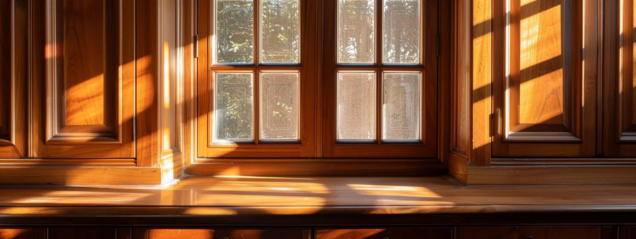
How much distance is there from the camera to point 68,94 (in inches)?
62.3

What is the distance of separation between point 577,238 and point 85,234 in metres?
1.63

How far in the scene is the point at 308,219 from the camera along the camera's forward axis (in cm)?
130

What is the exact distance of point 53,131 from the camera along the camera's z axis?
1.59 meters

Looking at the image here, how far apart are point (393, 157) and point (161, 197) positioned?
1.02 meters

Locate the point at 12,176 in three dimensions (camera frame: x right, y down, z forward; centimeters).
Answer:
(-122, 23, 159)

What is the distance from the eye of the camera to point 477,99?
158 centimetres

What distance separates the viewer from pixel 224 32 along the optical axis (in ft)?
6.07

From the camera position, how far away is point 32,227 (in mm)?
1293

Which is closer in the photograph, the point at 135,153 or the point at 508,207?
the point at 508,207

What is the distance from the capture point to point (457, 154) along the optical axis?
1.72m

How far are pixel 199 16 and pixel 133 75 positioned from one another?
45cm

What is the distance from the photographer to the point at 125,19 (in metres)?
1.56

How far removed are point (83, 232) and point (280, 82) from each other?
966 mm

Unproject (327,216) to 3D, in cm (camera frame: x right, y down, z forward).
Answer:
(3, 32, 130)

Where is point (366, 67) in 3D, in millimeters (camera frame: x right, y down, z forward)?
(224, -240, 1829)

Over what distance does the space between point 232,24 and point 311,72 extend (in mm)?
433

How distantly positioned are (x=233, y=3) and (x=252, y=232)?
3.52 feet

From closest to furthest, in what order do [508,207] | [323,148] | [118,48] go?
1. [508,207]
2. [118,48]
3. [323,148]

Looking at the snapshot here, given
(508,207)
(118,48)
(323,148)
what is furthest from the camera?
(323,148)

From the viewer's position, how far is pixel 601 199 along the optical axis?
4.45ft

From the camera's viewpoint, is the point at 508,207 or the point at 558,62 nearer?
the point at 508,207

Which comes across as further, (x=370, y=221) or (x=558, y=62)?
(x=558, y=62)
